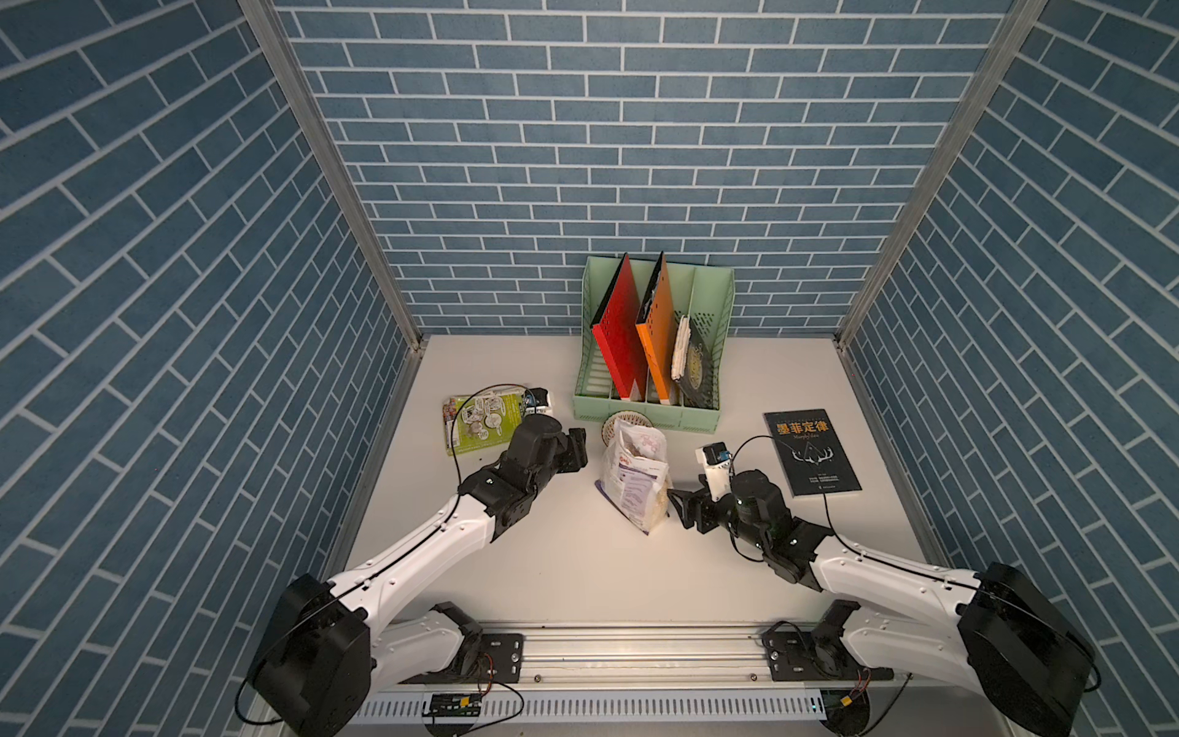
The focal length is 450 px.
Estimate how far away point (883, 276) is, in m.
1.099
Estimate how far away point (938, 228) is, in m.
0.928
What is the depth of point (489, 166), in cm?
90.7
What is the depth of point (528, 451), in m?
0.609
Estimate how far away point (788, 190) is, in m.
0.949
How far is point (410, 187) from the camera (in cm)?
94.3
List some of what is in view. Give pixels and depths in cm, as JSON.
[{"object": "small black electronics board", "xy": [462, 703], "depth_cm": 72.8}, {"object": "red folder", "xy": [618, 334], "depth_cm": 87.6}, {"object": "dark patterned book in organizer", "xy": [699, 383], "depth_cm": 101.6}, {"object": "orange folder", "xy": [659, 334], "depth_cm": 93.5}, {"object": "mint green file organizer", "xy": [706, 292], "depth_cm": 105.0}]
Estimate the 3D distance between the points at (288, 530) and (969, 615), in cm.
97.2
